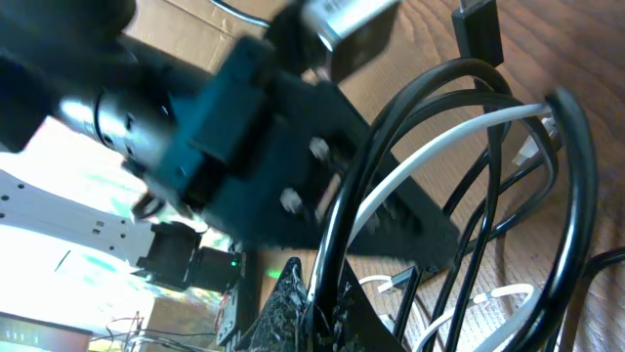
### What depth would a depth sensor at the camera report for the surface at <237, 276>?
The depth at the surface at <237, 276> is 18.9 inches.

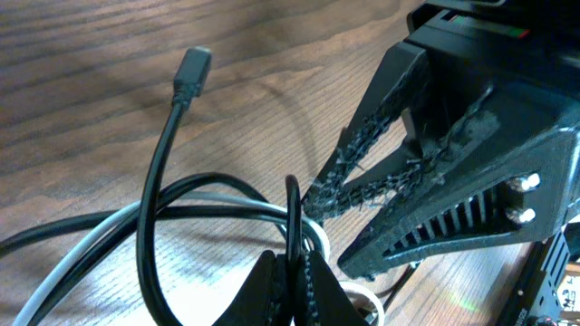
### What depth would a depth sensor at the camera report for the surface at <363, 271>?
The depth at the surface at <363, 271> is 4.2 inches.

